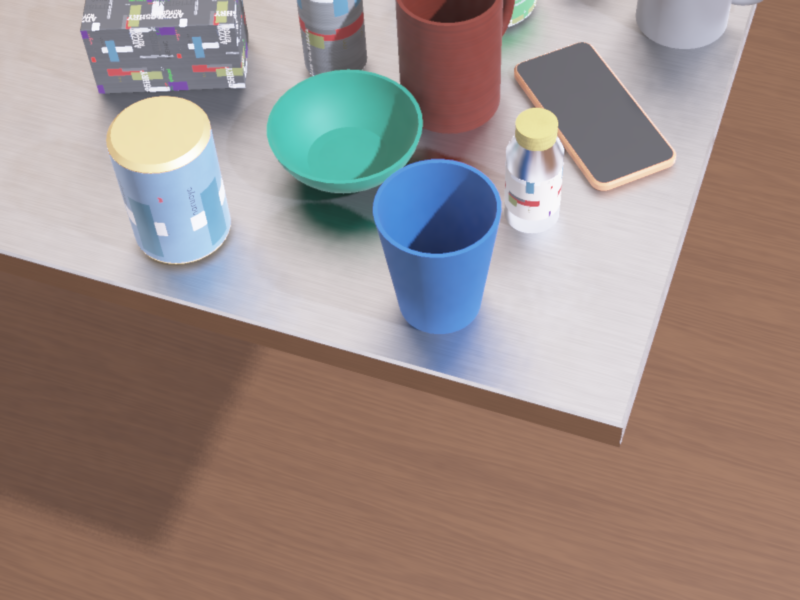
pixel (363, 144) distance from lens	109 centimeters
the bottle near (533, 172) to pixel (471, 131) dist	13 centimeters
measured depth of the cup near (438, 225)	98 centimeters
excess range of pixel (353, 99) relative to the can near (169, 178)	15 centimeters
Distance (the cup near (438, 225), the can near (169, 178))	19 centimeters
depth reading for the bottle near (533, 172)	98 centimeters
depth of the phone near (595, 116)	109 centimeters
